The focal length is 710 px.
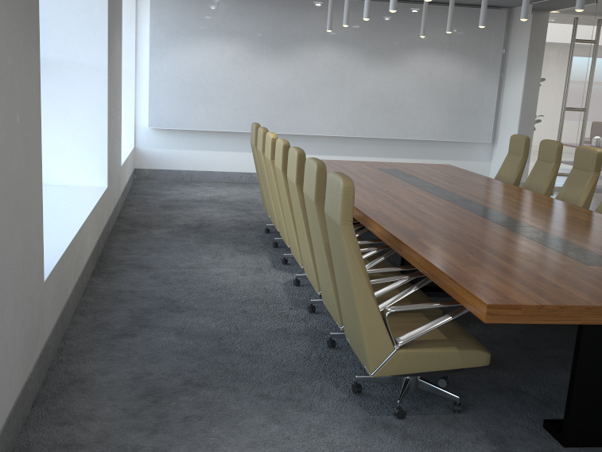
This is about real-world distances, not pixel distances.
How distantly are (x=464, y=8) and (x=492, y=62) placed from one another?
115cm

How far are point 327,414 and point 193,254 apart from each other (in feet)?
12.9

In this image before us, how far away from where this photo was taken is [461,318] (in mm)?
6159

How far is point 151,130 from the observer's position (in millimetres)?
13048

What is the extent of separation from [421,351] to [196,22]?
9.90m

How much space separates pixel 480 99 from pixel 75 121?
8.42 metres

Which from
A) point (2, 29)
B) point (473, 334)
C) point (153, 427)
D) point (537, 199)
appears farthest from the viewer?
point (537, 199)

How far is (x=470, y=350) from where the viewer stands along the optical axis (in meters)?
4.15

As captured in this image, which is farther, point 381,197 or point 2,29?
point 381,197

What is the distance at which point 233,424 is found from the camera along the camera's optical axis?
13.0ft

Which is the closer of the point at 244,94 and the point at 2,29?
the point at 2,29

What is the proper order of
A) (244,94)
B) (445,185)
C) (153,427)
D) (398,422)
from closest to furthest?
(153,427) → (398,422) → (445,185) → (244,94)

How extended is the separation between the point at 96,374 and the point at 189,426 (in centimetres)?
93

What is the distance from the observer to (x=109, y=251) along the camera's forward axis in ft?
25.1

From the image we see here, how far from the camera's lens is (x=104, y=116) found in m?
8.07

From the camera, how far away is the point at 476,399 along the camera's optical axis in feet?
14.9

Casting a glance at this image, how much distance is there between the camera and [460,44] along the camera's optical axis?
13.5 meters

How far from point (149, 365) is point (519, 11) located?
36.5 ft

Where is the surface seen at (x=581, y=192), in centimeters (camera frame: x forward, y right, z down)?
(774, 300, -35)

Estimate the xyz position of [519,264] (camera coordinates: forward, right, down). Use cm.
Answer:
(440, 134, 24)

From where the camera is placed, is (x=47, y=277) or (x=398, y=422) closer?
(x=398, y=422)

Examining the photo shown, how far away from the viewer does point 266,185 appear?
814cm

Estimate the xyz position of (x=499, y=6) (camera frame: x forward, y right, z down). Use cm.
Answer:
(1354, 370, -411)
